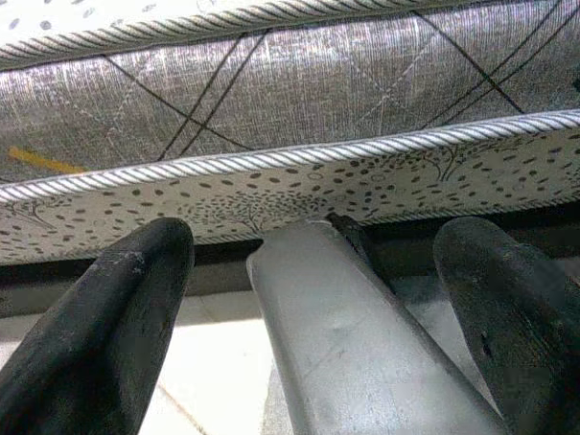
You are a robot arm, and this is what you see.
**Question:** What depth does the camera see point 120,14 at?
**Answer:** 164 millimeters

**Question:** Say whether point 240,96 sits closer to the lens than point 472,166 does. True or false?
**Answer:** true

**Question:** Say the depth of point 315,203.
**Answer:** 278 millimeters

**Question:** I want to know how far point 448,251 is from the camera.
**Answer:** 94 millimeters

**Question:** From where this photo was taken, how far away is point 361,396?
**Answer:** 117 millimeters

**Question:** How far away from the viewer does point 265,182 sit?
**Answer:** 236 millimeters

